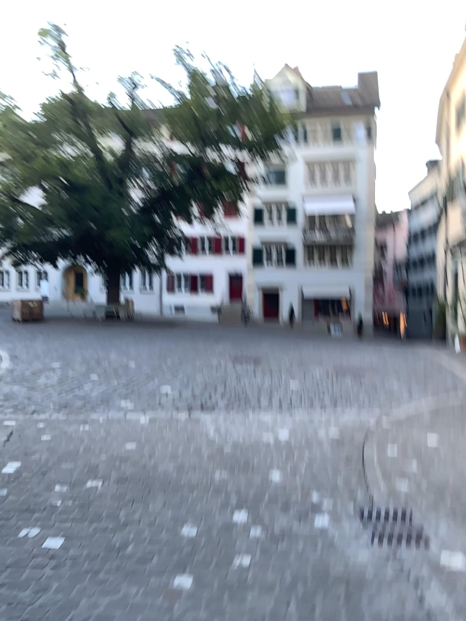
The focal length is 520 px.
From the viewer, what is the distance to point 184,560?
104 inches

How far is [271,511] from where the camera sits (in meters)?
3.25

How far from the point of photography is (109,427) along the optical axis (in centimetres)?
498

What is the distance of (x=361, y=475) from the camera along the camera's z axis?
3.86m

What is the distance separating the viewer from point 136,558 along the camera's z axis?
8.71 feet

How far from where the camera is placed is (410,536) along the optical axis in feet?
9.70

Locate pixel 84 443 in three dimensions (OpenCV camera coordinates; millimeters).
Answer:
(-1268, 1209, 4465)

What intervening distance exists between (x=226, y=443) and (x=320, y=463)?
0.88m

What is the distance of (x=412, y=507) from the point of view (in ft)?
10.9

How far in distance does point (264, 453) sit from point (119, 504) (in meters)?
1.42

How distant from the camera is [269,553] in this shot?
274 centimetres

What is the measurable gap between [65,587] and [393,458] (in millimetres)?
2713

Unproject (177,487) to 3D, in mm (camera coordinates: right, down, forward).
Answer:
(-380, 1275, 3590)

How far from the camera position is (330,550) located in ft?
9.13

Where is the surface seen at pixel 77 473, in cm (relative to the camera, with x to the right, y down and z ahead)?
(-113, 124, 380)
